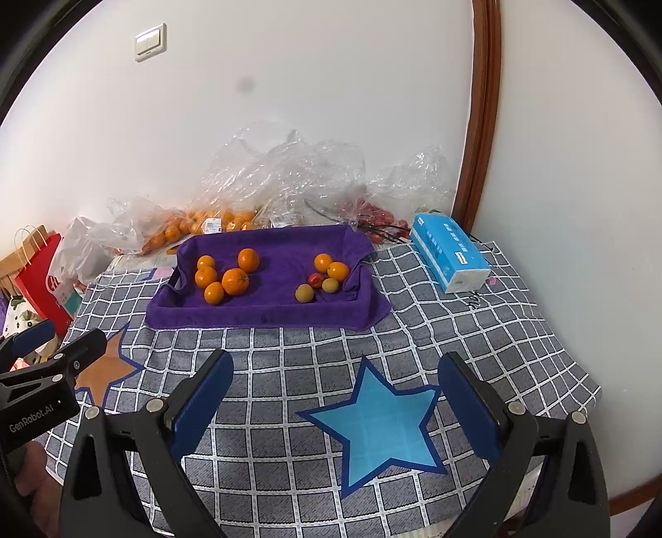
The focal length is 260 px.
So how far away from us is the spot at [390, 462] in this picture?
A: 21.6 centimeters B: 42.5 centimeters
A: 21.6 centimeters
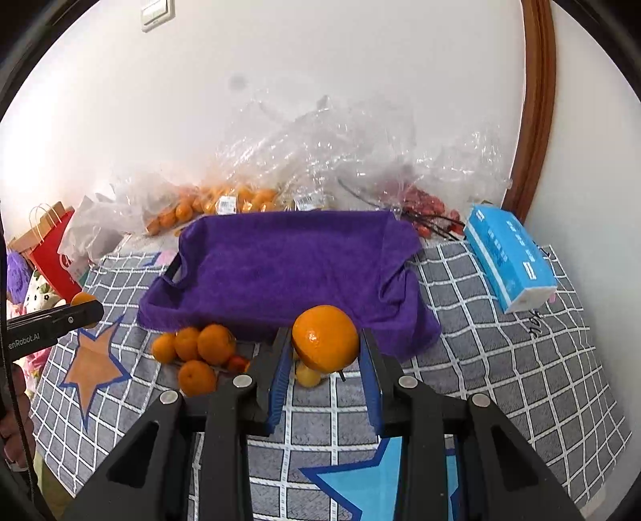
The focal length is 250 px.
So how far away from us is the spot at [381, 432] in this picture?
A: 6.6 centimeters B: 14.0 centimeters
A: 6.6 centimeters
